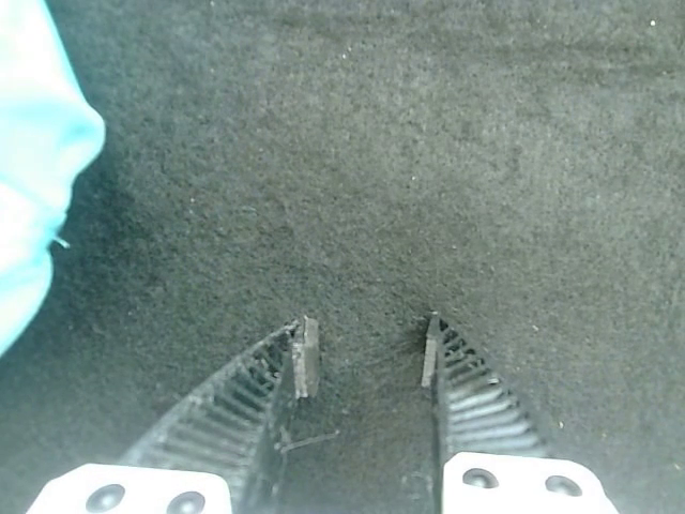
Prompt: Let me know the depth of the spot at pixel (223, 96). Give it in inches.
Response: 5.2 inches

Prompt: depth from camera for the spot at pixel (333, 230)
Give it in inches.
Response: 5.1 inches

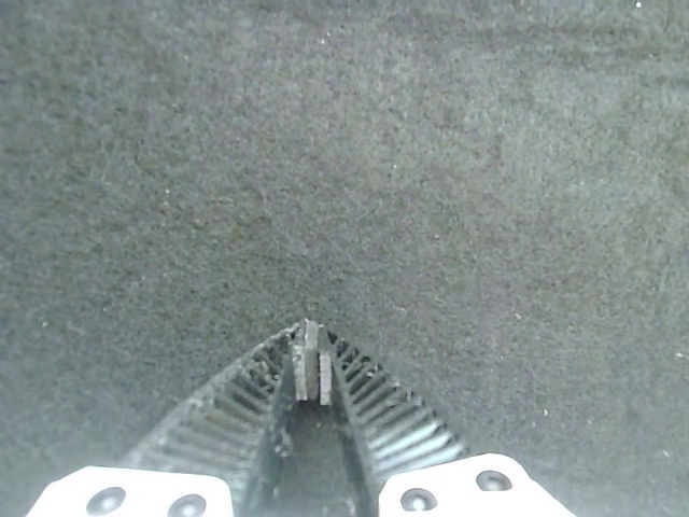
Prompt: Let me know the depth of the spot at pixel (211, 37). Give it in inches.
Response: 5.1 inches

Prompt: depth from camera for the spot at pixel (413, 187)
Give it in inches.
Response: 5.1 inches

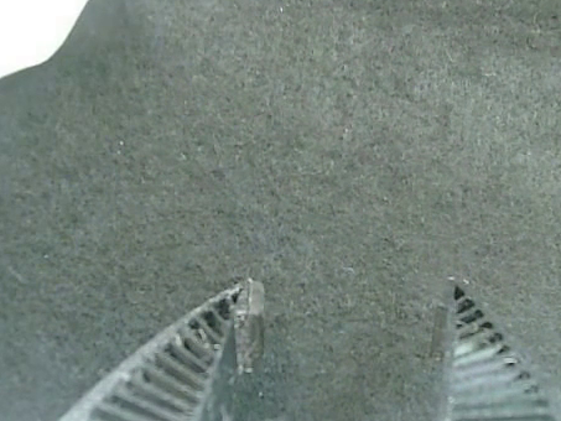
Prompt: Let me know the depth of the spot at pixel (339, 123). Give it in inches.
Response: 5.9 inches

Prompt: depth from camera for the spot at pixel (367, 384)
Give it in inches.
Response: 5.4 inches

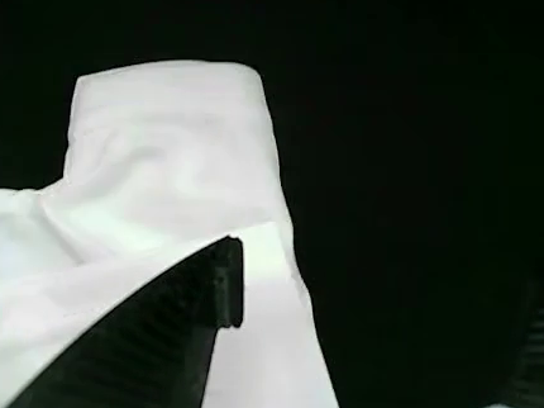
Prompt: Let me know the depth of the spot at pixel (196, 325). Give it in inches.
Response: 4.2 inches

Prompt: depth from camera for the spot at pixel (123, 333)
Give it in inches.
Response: 3.9 inches

